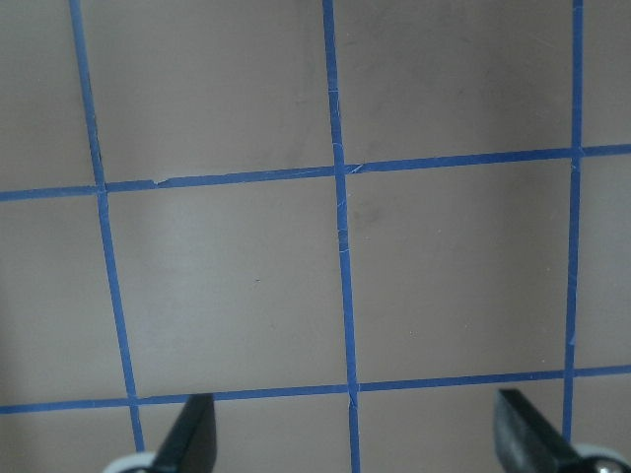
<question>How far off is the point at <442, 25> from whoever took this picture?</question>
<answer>43.7 cm</answer>
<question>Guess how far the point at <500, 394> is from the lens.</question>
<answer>13.9 cm</answer>
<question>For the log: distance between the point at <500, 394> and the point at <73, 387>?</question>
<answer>50.8 cm</answer>
